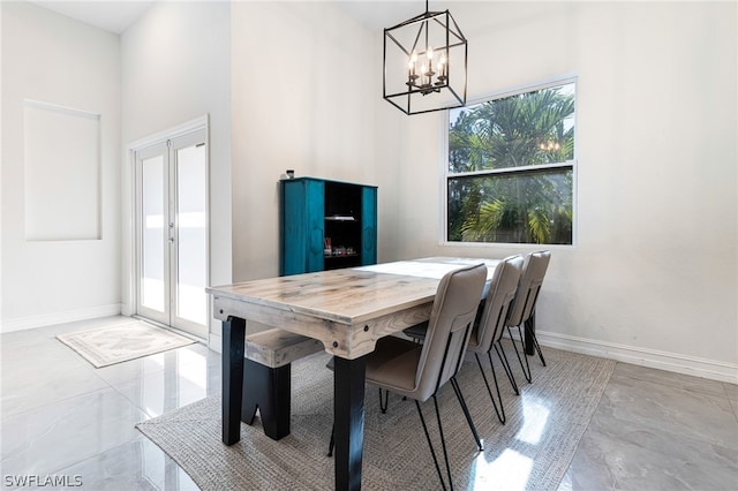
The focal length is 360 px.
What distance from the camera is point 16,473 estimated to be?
1622 mm

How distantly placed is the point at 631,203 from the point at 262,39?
3474mm

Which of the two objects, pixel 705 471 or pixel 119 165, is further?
pixel 119 165

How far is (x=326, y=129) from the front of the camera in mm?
3969

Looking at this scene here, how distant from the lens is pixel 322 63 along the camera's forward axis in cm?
391

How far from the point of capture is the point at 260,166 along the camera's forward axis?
3.26 meters

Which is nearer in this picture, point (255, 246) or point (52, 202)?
point (255, 246)

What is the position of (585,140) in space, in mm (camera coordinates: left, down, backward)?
(-1907, -931, -3207)

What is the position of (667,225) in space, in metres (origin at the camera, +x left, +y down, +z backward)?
(-2.34, -0.16, -2.86)

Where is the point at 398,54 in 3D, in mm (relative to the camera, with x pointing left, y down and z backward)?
(-359, -2332, -4441)

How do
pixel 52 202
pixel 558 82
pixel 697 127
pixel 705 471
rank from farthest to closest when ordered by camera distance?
pixel 52 202
pixel 558 82
pixel 697 127
pixel 705 471

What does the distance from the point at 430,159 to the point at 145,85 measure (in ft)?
11.0

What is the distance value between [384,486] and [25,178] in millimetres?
4865

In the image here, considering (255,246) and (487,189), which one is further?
(487,189)

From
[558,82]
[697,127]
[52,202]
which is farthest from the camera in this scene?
[52,202]

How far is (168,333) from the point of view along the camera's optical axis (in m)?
3.83

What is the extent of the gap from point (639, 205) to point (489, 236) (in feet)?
4.22

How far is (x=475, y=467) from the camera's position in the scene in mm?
1675

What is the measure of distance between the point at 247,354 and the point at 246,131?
2.02 metres

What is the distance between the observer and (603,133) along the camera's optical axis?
3111 millimetres

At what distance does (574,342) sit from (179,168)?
167 inches

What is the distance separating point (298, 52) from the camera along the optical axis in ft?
11.9

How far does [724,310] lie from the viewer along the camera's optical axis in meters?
2.68
